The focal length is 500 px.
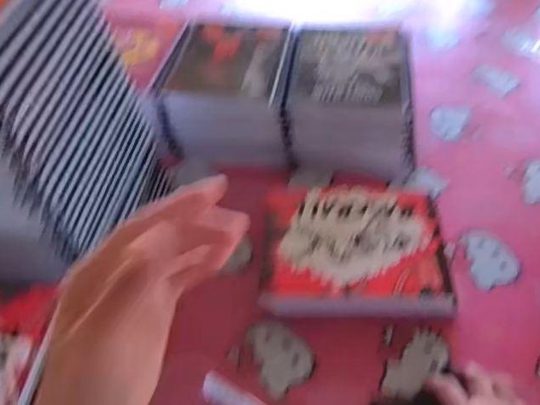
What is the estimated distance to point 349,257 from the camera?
0.545 meters

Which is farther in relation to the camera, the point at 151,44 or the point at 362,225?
the point at 151,44

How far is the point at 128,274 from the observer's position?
22.4 cm

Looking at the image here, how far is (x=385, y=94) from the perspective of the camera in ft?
2.052

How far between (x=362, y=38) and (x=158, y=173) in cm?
34.5

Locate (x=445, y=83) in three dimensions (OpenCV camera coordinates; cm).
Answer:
(28.7, -19.5, 80.3)

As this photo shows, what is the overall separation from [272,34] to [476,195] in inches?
14.51

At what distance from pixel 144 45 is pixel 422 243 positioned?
494 millimetres

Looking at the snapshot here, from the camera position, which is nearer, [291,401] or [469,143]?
[291,401]

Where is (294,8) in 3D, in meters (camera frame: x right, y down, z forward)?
(0.052, -0.410, 1.056)

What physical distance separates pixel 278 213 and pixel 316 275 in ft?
0.330

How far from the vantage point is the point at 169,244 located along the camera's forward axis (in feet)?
0.742

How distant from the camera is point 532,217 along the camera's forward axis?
0.625 metres

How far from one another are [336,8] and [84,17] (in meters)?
0.703

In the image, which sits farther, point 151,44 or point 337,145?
point 151,44

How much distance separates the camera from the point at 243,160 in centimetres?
74.9

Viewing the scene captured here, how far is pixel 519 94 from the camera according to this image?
79.9 cm

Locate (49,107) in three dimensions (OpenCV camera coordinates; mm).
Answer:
(-174, -75, 409)

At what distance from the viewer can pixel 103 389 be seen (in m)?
0.228

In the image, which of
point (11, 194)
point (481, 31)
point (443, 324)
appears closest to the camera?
point (11, 194)

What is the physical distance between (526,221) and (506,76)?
321 millimetres

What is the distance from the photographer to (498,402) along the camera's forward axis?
421 millimetres

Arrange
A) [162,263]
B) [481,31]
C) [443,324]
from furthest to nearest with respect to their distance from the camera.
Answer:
[481,31]
[443,324]
[162,263]
